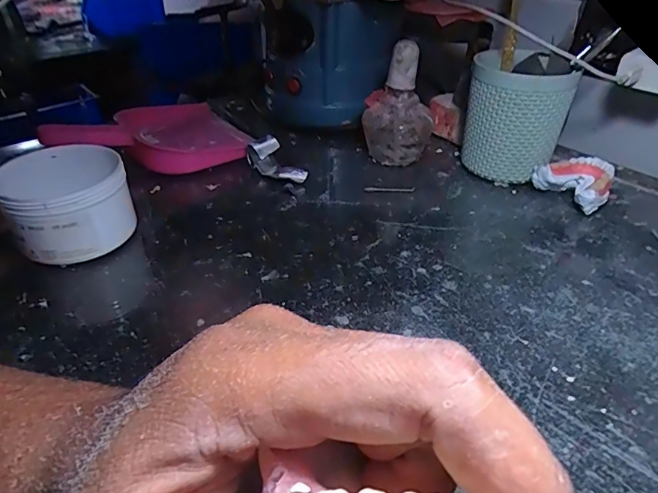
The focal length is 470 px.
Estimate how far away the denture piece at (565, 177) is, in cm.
44.6
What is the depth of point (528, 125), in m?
0.425
